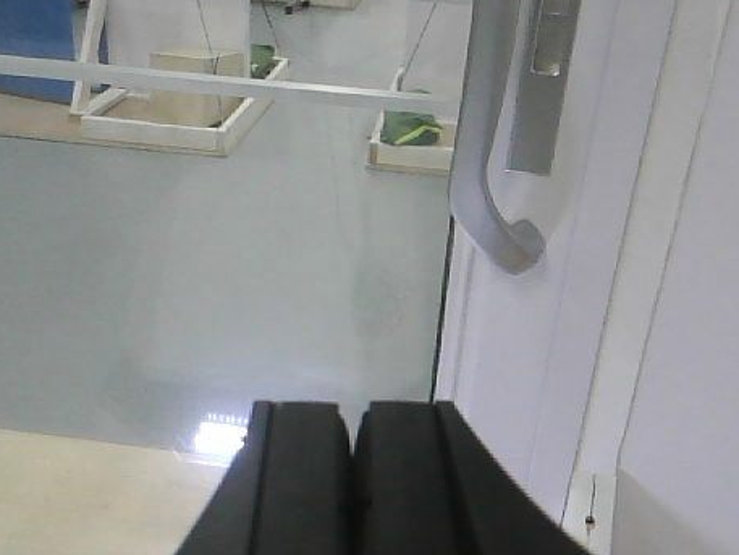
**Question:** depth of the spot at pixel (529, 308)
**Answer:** The camera is 54.8 centimeters from the spot at pixel (529, 308).

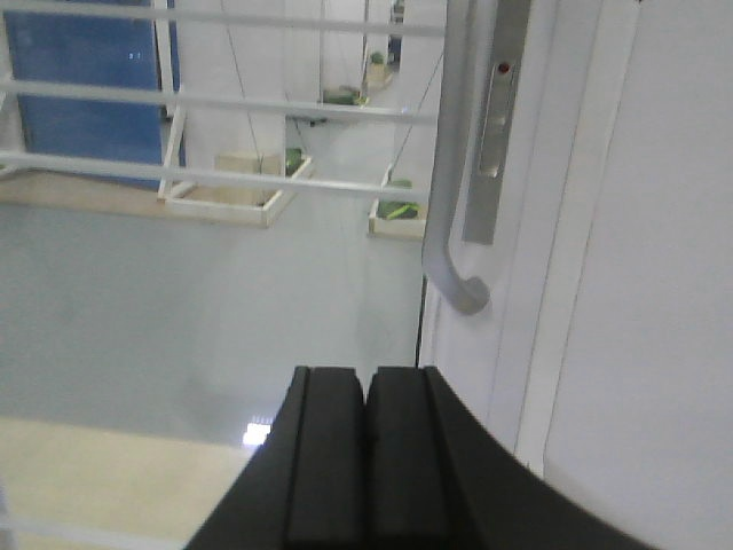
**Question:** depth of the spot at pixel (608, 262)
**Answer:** The camera is 51.4 centimeters from the spot at pixel (608, 262).

